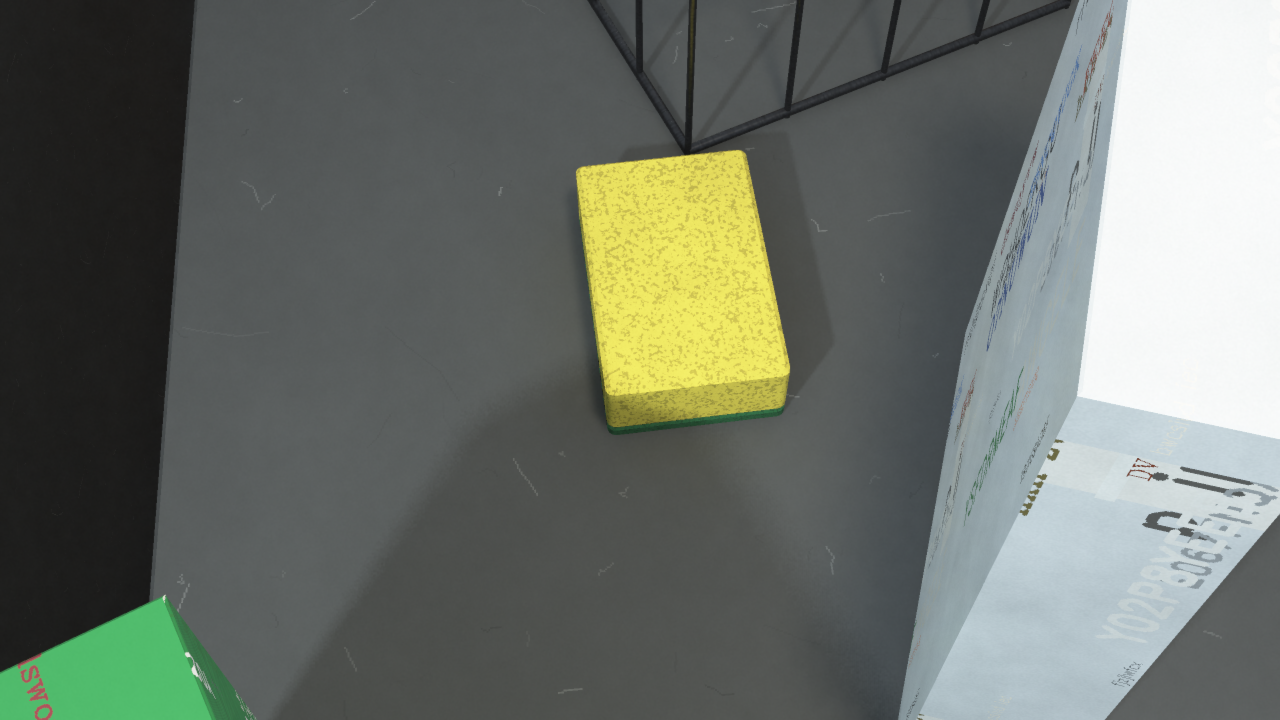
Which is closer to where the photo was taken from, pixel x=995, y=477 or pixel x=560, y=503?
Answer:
pixel x=995, y=477
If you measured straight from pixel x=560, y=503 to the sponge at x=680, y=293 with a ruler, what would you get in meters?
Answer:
0.098 metres
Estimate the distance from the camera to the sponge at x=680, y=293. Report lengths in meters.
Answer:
0.623 metres
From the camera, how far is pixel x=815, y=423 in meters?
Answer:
0.634 metres
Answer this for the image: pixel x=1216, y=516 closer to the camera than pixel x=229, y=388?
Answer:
yes
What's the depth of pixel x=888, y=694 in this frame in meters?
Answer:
0.576 metres
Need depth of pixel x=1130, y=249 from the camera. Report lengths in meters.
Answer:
0.329 metres
